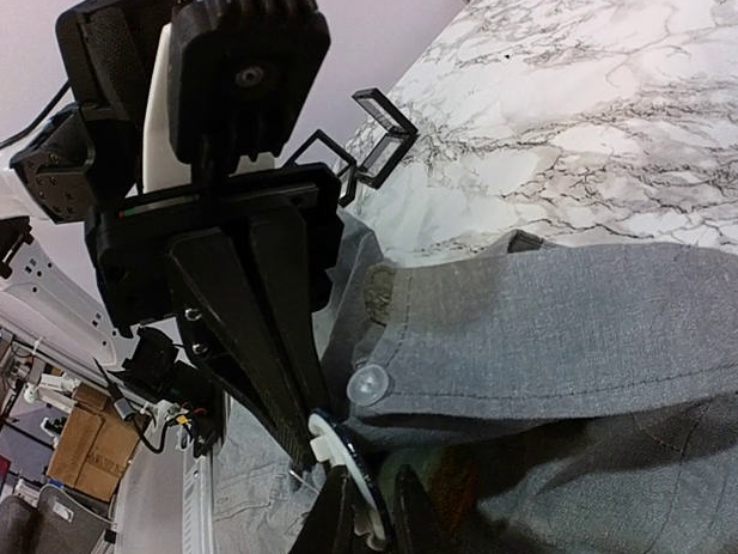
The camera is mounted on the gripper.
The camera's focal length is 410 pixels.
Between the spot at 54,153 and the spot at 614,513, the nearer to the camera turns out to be the spot at 614,513.
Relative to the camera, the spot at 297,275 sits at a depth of thirteen centimetres.
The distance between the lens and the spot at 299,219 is fourteen centimetres.
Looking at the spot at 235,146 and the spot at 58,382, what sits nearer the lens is the spot at 235,146.
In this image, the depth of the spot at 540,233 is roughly twenty-three centimetres.
